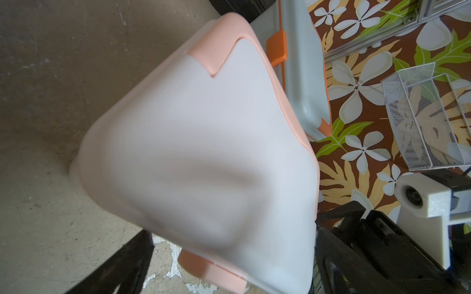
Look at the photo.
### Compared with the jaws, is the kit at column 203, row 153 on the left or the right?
Left.

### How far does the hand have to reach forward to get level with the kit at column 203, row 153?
1.0 cm.

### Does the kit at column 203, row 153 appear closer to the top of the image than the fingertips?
Yes.

